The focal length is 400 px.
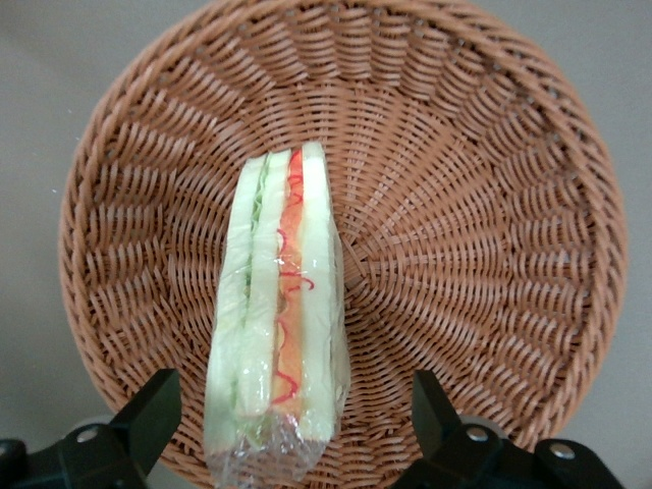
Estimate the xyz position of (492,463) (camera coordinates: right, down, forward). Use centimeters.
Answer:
(4.0, 5.2, 9.5)

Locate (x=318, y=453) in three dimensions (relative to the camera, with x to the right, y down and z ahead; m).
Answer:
(-0.004, 0.074, 0.143)

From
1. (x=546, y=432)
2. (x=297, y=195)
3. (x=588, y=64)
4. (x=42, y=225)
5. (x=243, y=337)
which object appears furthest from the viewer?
(x=42, y=225)

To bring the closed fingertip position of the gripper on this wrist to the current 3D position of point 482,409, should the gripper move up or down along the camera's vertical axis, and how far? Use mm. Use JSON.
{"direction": "down", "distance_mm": 43}

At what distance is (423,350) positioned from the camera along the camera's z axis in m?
0.252

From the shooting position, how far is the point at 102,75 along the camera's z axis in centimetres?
24.6

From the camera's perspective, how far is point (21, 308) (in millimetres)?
273

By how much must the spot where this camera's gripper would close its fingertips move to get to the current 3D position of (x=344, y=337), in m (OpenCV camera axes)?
(0.020, -0.011, 0.023)

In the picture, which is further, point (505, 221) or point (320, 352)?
point (505, 221)

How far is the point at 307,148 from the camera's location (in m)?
0.205

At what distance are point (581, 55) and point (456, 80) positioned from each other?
9.1 cm

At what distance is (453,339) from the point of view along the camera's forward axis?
248 millimetres

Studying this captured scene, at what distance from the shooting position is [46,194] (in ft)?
0.851

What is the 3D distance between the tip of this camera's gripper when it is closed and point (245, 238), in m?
0.064

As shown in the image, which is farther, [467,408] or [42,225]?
[42,225]

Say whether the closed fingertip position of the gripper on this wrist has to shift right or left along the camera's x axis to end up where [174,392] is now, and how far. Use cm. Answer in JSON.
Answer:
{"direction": "left", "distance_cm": 4.4}

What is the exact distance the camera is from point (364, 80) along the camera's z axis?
0.228m

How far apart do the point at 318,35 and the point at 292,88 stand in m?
0.037

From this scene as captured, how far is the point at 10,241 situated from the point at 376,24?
27.1 centimetres

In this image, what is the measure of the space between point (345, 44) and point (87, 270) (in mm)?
186

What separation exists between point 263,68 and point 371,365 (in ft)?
0.622

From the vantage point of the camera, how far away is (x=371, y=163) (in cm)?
23.5

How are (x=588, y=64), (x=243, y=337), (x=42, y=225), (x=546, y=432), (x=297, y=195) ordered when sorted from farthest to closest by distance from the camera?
(x=42, y=225) > (x=588, y=64) > (x=546, y=432) > (x=297, y=195) > (x=243, y=337)

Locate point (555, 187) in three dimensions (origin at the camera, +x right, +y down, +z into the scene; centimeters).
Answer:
(11.8, -3.2, 20.3)

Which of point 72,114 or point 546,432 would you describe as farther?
point 72,114

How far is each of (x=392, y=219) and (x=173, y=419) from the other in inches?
6.18

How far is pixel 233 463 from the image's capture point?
13.9cm
